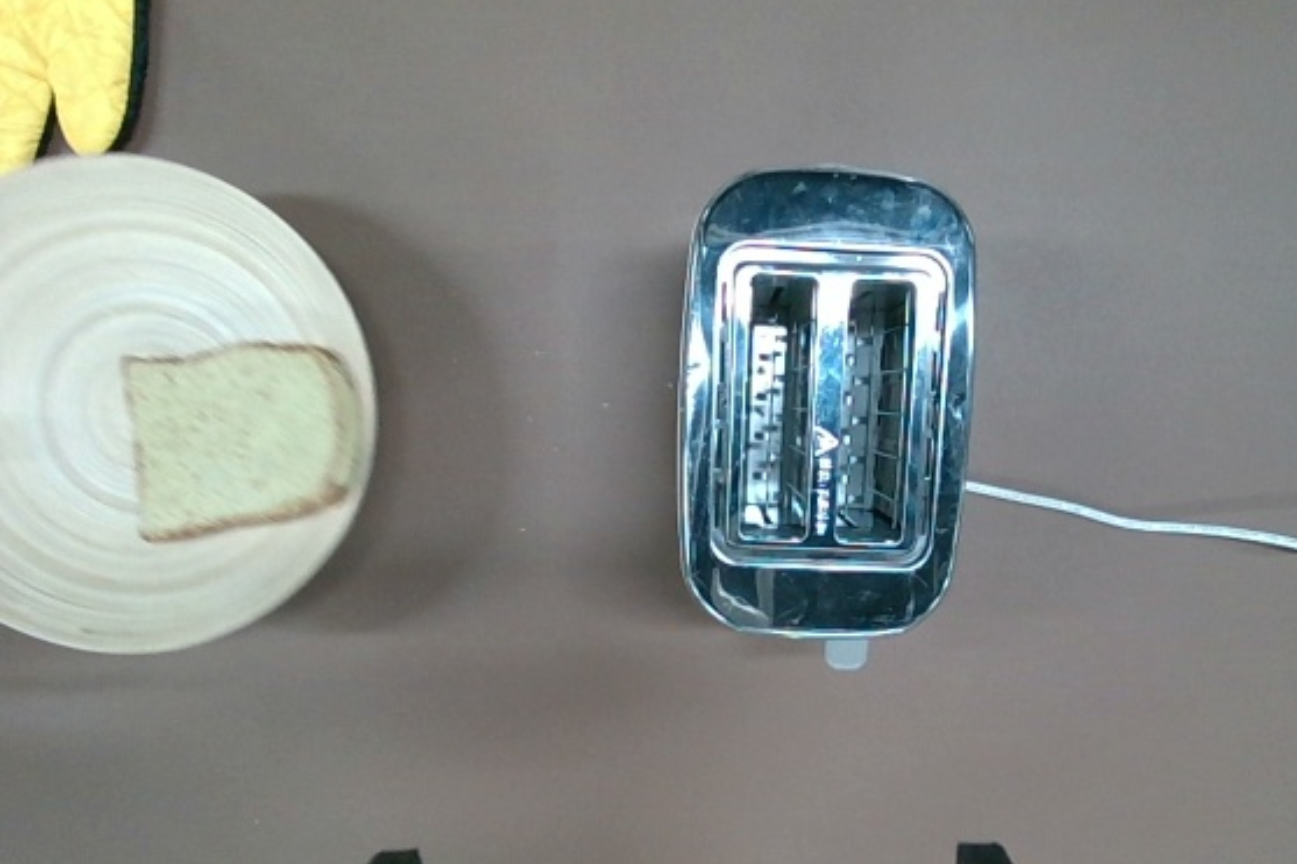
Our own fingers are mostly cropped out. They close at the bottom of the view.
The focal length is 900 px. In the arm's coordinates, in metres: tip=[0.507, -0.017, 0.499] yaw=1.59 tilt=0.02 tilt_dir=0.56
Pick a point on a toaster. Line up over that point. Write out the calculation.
Toaster: at (827, 425)
Going straight down, the gripper lands at: (719, 566)
Gap right in the picture ≈ 0.058 m
Gap up in the picture ≈ 0.075 m
Picture right, in the arm's axes = (cos(yaw), sin(yaw)) = (cos(1.59), sin(1.59)) = (-0.019, 1.000)
Picture up, in the arm's axes = (-sin(yaw), cos(yaw)) = (-1.000, -0.019)
Move = gap right · picture right + gap up · picture up = 0.058 · (-0.019, 1.000) + 0.075 · (-1.000, -0.019) = (-0.076, 0.057) m
New position = tip + move = (0.507, -0.017) + (-0.076, 0.057) = (0.431, 0.040) m
Length of the move = √((-0.076)² + 0.057²) = 0.095 m
Lined up before the move (within 0.02 m)? 0.095 ≥ 0.02, so no
